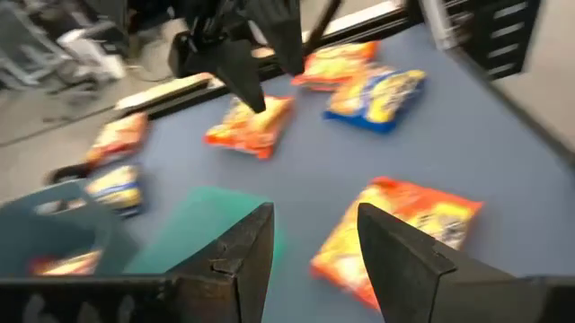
[request] How far is the yellow-and-blue noodle packet at (x=372, y=100) in front of your fingers, counting only the gripper's forward direction? Use a full sentence.
[reply] Along where the gripper points, the separation between its tips and the yellow-and-blue noodle packet at (x=372, y=100) is 32.6 cm.
[request] How far to the left or right of where the gripper is pointing is the orange-red packet at (x=434, y=210)? Use a full sentence.
[reply] The left/right gap between the gripper fingers and the orange-red packet at (x=434, y=210) measures 12.9 cm right.
[request] How far laterally do the gripper fingers have to travel to be aligned with the yellow-and-blue noodle packet at (x=372, y=100)? Use a full sentence.
[reply] Seen from the wrist camera, the yellow-and-blue noodle packet at (x=372, y=100) is offset from the fingertips by 10.6 cm right.
[request] how far forward along the gripper's pointing direction is the orange-red packet at (x=434, y=210) relative to the finger tips
Use a full sentence.
[reply] Looking down the gripper's axis, the fingertips are behind the orange-red packet at (x=434, y=210) by 15.2 cm.
